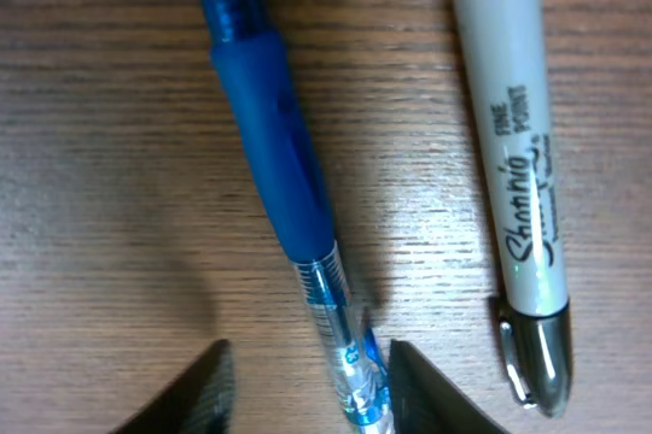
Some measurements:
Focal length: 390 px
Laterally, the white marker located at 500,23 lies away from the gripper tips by 3 centimeters right.
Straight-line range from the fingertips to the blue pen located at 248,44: 7 centimeters.
